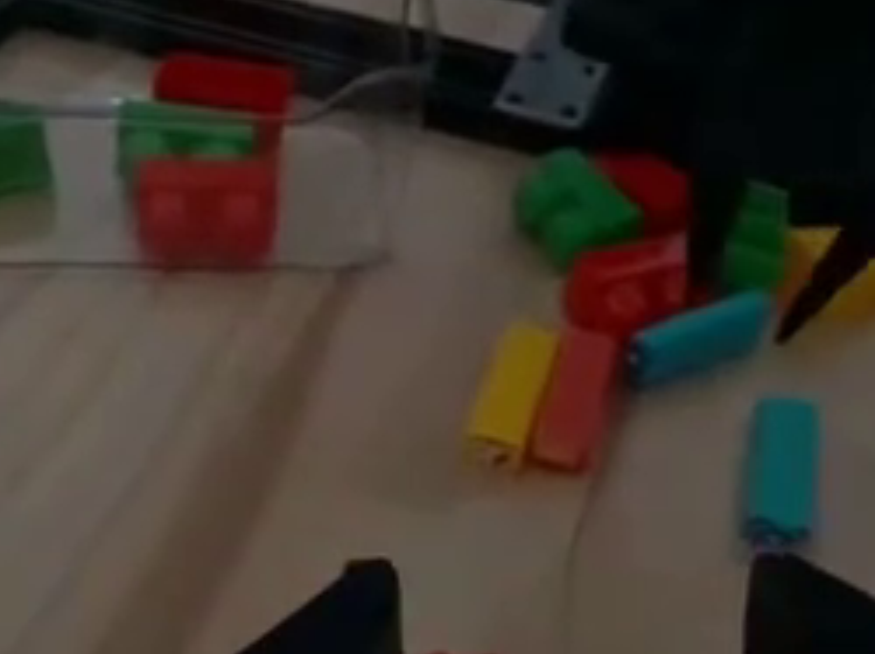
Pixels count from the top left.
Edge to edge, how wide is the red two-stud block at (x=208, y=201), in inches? ~2.4 in
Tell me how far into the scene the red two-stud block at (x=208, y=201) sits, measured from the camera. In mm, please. ~510 mm
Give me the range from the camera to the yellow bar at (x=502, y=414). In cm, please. ~45.8 cm
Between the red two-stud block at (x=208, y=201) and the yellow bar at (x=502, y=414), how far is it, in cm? ~17.1 cm
